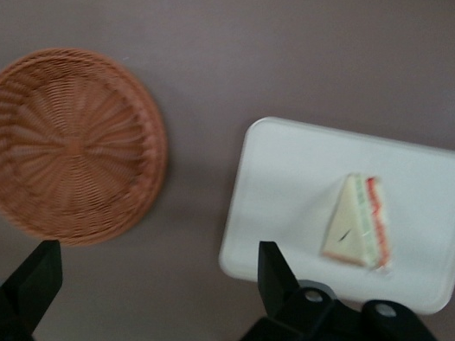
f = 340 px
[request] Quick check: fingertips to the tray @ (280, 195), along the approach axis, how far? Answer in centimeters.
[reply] Roughly 36.0 centimeters.
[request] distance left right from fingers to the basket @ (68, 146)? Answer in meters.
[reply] Left: 0.175 meters.
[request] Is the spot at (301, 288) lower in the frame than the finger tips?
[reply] Yes.
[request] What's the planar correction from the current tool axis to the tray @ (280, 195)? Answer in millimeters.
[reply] Right: 163 millimeters, down: 101 millimeters.
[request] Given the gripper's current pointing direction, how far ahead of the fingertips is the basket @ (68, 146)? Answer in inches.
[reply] Roughly 14.7 inches.
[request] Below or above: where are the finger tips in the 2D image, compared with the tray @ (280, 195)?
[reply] Below.
